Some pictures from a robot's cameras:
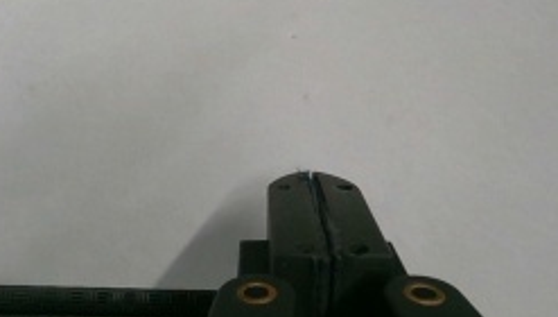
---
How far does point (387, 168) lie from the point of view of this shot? approx. 5.2 inches
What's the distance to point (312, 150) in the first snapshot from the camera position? approx. 5.1 inches
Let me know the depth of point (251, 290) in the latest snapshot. approx. 2.7 inches
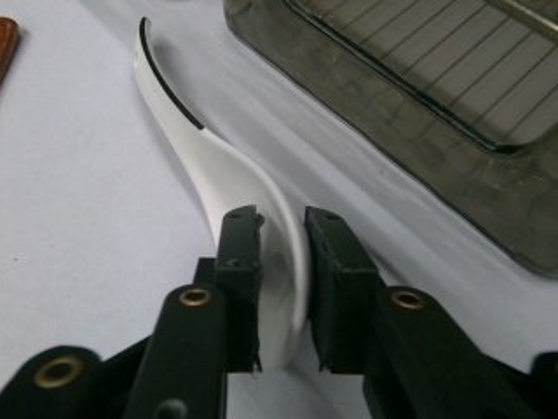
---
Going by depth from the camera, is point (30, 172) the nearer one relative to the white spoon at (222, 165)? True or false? false
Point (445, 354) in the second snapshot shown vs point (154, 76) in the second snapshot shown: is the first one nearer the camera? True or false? true
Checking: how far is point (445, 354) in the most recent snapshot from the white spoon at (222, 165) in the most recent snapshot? approx. 2.6 inches
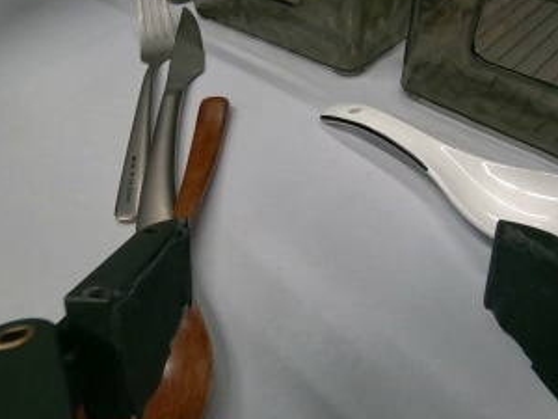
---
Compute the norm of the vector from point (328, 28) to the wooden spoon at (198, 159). approx. 3.9 inches
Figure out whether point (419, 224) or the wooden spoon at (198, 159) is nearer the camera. point (419, 224)
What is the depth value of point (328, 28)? approx. 8.4 inches
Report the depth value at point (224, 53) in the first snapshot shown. approx. 5.4 inches
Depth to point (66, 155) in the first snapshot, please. approx. 4.4 inches
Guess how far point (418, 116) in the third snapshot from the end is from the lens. approx. 5.7 inches
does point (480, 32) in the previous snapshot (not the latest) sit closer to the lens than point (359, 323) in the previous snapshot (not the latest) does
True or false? false
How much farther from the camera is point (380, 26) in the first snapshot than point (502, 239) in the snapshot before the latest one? 1.6 inches
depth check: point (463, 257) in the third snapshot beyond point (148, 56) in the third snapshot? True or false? false
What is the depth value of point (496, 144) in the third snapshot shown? approx. 7.0 inches
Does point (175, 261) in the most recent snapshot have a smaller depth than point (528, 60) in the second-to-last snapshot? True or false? true
